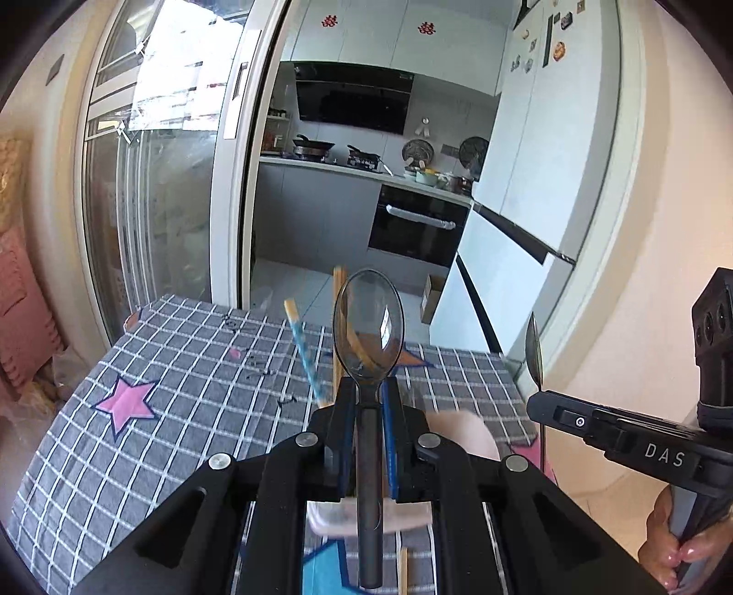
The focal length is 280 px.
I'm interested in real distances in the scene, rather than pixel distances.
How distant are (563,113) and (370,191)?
4.582 ft

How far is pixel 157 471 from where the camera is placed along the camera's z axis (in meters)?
0.22

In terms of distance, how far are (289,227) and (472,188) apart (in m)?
1.33

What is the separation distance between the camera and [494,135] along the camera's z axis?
1.02 metres

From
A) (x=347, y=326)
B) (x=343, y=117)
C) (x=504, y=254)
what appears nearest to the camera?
(x=347, y=326)

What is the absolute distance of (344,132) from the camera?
194.1cm

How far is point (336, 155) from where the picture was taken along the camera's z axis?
77.62 inches

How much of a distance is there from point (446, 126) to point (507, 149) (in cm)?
132.1

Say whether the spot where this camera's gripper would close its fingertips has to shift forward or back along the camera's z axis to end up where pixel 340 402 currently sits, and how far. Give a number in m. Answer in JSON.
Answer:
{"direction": "back", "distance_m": 0.030}

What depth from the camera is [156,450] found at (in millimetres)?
241

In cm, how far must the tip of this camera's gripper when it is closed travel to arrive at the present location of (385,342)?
2.3

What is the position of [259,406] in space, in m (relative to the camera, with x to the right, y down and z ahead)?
(-0.151, 0.128, 0.351)

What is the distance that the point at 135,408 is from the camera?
275 millimetres

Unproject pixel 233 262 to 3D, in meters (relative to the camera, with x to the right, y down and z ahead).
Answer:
(-0.263, -0.099, 0.497)

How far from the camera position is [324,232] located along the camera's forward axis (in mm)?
1889

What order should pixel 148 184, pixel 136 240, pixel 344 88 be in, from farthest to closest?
pixel 344 88 > pixel 136 240 > pixel 148 184

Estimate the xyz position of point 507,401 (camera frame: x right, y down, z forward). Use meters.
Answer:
(0.251, 0.161, 0.454)

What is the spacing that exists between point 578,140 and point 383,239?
152.2 cm

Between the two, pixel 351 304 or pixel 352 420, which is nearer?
pixel 352 420

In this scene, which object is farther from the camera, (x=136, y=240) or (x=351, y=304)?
(x=136, y=240)

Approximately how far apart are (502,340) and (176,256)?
0.86 meters

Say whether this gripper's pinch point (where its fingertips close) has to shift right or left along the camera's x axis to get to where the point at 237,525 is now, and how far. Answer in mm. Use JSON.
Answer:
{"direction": "left", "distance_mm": 35}

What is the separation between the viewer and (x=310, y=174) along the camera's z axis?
5.575 feet

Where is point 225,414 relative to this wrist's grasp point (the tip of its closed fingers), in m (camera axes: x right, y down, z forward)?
(-0.192, 0.100, 0.193)

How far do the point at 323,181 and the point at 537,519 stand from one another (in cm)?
193.7

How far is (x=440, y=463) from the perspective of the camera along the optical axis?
0.07 meters
